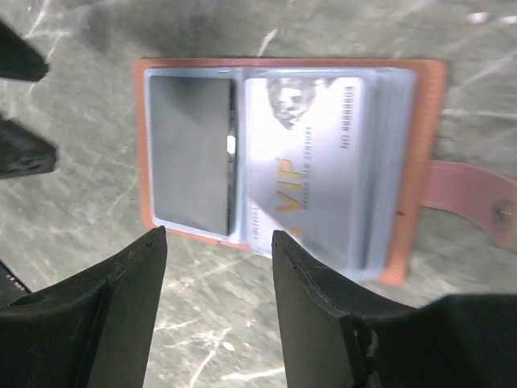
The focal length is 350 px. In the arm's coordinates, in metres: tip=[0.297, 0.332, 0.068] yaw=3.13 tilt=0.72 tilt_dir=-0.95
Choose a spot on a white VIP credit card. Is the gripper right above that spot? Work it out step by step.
White VIP credit card: pixel (306, 200)
Going straight down, the gripper lands at: (252, 209)
Offset right in the image ≈ 0.028 m
Offset up in the image ≈ 0.010 m
Image right, in the arm's axes = (cos(yaw), sin(yaw)) = (cos(3.13), sin(3.13)) = (-1.000, 0.012)
Image up, in the arm's axes = (-sin(yaw), cos(yaw)) = (-0.012, -1.000)
Move = offset right × image right + offset up × image up = 0.028 × (-1.000, 0.012) + 0.010 × (-0.012, -1.000) = (-0.028, -0.010) m
Target = tip + move = (0.297, 0.332) + (-0.028, -0.010) = (0.269, 0.322) m
Distance to move = √((-0.028)² + (-0.010)²) = 0.030 m
Lined up (within 0.02 m)? 0.030 ≥ 0.02, so no
